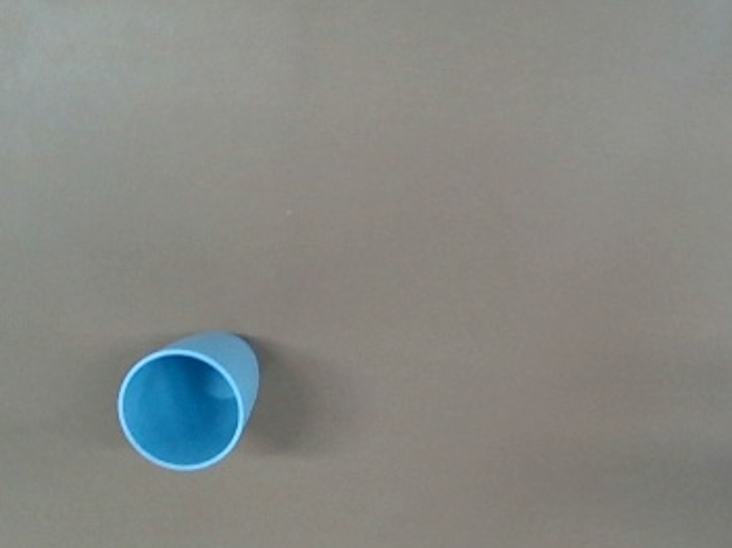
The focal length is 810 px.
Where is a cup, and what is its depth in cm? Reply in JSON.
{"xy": [188, 394], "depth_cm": 57.7}
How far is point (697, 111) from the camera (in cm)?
56.7
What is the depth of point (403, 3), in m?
0.55
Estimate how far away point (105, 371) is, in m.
0.61
